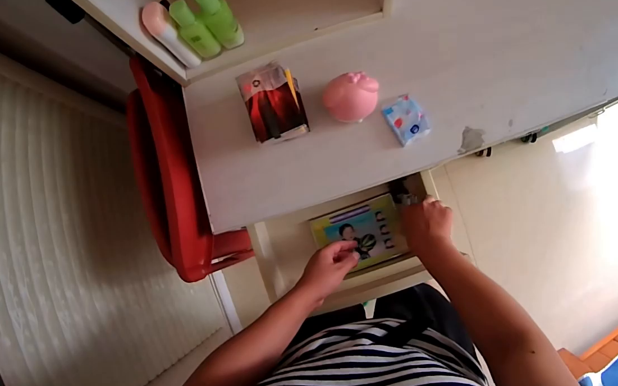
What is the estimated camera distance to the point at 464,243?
1.317m

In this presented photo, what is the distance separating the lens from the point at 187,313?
102.5 centimetres

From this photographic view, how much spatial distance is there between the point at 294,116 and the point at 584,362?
1429mm

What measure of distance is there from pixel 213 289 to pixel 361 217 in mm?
788

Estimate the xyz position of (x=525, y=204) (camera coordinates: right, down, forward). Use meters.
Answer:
(0.879, 0.072, 1.223)

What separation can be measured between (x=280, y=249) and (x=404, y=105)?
385mm

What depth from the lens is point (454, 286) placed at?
0.432m

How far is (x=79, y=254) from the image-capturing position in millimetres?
646

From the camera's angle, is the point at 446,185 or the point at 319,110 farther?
the point at 446,185

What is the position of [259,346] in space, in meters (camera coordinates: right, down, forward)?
(-0.065, 0.195, 0.404)

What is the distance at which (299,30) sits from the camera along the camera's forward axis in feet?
1.798

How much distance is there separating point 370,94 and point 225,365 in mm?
425

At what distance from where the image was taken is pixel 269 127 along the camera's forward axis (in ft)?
1.581

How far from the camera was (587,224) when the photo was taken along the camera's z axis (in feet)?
3.764

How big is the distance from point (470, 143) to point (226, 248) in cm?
53.8

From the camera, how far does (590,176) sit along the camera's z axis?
1.158 meters

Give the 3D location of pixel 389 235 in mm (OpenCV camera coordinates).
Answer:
(159, 88, 679)

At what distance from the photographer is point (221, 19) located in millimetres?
479

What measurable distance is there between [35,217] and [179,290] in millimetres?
556
